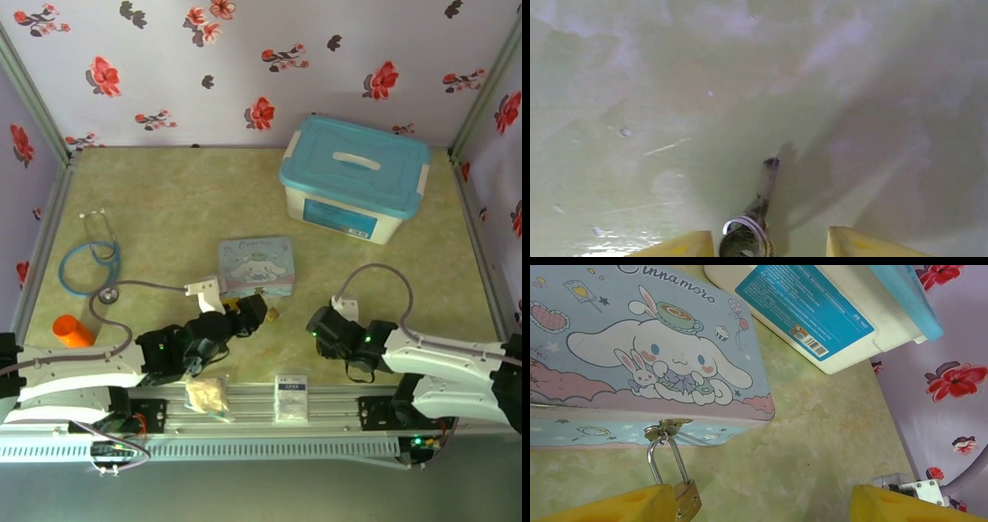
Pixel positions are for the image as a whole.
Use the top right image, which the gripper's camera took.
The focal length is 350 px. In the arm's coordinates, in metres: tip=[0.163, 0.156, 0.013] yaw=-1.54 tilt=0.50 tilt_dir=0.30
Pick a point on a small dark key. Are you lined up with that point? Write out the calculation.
Small dark key: at (748, 239)
Where the gripper would land: (769, 246)
Error right in the image ~ -0.006 m
Error up in the image ~ 0.002 m
Image right, in the arm's axes = (cos(yaw), sin(yaw)) = (cos(-1.54), sin(-1.54)) = (0.031, -1.000)
Image up, in the arm's axes = (-sin(yaw), cos(yaw)) = (1.000, 0.031)
Move = error right * image right + error up * image up = -0.006 * (0.031, -1.000) + 0.002 * (1.000, 0.031) = (0.002, 0.006) m
Target = tip + move = (0.163, 0.156) + (0.002, 0.006) = (0.165, 0.162) m
Distance to move = sqrt(0.002**2 + 0.006**2) = 0.006 m
Lined up (within 0.02 m)? 0.006 < 0.02, so yes
